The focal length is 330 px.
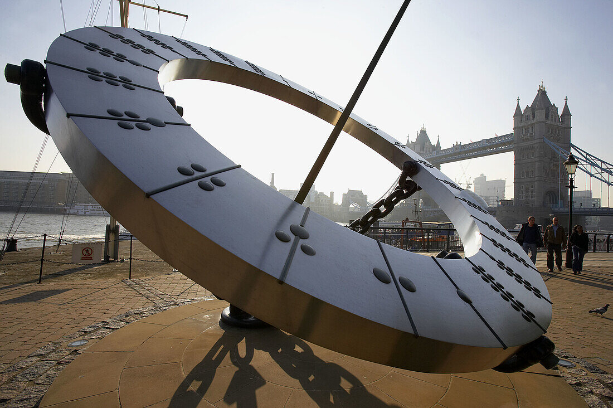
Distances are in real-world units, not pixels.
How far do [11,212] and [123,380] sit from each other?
292 ft

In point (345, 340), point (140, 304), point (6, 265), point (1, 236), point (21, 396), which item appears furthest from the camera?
point (1, 236)

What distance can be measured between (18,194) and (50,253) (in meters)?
73.3

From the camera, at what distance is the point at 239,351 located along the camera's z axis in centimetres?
276

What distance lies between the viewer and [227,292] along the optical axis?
1.18 metres

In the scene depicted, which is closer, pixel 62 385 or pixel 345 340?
pixel 345 340

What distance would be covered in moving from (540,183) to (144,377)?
5735 centimetres

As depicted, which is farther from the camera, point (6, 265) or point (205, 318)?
point (6, 265)

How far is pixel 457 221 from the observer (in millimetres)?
3068

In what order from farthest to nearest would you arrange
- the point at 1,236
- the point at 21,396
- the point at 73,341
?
the point at 1,236 → the point at 73,341 → the point at 21,396

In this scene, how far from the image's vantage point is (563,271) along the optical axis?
30.5 ft

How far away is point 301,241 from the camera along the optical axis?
53.4 inches

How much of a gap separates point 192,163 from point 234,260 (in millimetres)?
569

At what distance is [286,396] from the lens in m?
2.15

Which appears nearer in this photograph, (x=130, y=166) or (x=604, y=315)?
(x=130, y=166)

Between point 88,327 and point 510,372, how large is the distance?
12.4 ft

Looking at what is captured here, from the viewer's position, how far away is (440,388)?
7.69 feet

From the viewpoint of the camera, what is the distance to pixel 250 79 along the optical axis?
3.46 metres

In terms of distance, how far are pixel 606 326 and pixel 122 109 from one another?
610cm

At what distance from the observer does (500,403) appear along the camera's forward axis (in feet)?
7.23

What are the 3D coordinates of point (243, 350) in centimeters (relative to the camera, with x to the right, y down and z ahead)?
(-53, 123, 278)

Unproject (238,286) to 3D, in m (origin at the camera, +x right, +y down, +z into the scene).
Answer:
(-0.24, 0.29, 1.15)

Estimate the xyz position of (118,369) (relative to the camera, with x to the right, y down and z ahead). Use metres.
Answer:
(-1.39, 1.22, 2.45)
